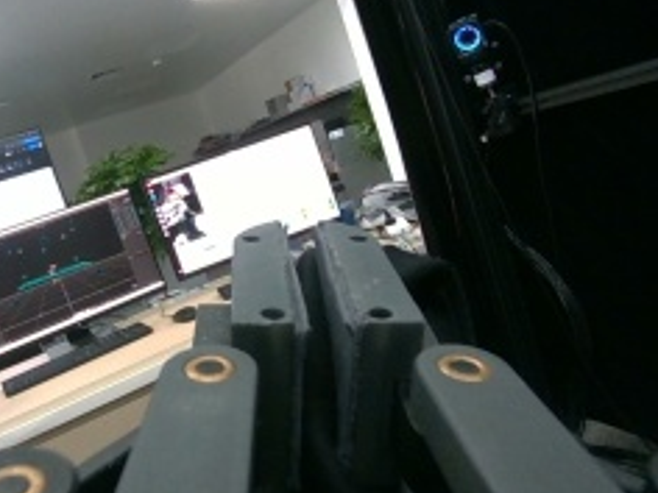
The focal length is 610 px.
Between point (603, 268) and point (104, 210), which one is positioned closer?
point (603, 268)

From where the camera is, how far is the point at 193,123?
22.852 ft

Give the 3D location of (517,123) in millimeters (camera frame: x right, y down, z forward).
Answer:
(409, -272, 1391)

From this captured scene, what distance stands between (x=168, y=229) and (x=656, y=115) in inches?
54.00

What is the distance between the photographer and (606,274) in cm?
142.9

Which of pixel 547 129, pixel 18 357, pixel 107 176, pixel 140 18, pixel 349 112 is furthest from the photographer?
pixel 349 112

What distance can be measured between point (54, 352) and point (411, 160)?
124.2 cm

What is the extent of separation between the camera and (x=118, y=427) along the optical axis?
1482 mm

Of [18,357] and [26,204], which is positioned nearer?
[18,357]

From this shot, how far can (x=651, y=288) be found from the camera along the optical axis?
1.361m

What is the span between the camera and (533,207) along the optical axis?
1486 mm

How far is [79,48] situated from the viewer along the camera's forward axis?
4.933m

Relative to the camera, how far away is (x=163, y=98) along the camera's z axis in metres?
6.758

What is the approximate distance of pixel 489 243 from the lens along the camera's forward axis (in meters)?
1.522

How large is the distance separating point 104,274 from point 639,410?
1511 millimetres

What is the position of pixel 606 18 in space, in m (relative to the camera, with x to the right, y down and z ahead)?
(0.514, -0.429, 1.191)

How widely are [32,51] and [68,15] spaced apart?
0.577m

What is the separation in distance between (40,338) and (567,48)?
1.605 m

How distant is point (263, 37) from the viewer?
6.352 meters

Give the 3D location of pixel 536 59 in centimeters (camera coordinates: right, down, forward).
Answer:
(43.2, -39.5, 132.8)

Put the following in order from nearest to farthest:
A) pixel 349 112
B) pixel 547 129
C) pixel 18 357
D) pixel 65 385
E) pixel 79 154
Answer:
pixel 547 129, pixel 65 385, pixel 18 357, pixel 349 112, pixel 79 154

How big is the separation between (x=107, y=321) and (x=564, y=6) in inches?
63.81
